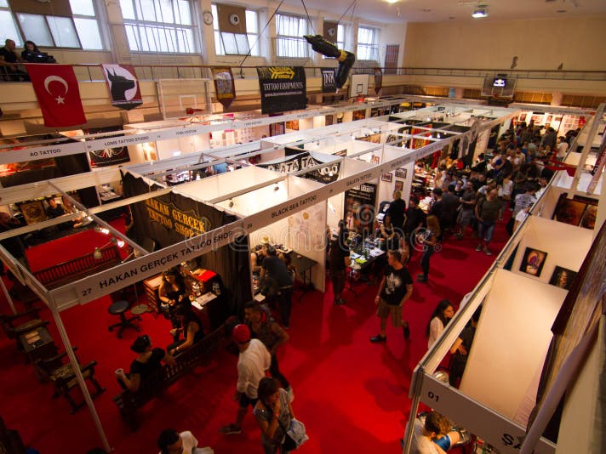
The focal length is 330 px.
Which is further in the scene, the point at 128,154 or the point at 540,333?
the point at 128,154

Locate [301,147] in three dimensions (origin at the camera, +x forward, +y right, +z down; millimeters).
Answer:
(7739, -20, -1840)

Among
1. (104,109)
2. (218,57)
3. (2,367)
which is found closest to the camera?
(2,367)

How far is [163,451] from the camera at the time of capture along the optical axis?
247cm

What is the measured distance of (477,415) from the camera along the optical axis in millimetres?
1841

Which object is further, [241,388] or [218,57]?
[218,57]

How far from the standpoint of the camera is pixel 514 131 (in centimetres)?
1341

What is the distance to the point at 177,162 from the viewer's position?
20.5 feet

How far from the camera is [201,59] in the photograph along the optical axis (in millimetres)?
11712

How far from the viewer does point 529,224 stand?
12.4 ft

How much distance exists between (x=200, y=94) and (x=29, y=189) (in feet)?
22.3

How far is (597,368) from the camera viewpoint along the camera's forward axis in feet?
1.47

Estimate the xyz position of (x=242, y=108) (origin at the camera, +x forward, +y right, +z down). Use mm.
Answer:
(12522, -2217, -4418)

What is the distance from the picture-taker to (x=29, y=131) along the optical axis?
8160 millimetres

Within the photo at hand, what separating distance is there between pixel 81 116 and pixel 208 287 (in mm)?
5507

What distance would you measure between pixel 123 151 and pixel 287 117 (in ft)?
15.5

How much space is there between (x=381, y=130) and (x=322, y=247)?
17.2ft

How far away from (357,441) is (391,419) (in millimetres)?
477

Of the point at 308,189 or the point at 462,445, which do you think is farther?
the point at 308,189

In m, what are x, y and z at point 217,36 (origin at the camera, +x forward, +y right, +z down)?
(12.23, -3.08, -6.90)

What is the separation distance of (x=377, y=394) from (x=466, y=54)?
65.1 ft

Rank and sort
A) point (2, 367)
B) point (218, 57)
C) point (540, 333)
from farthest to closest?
point (218, 57)
point (2, 367)
point (540, 333)

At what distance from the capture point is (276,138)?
801 centimetres
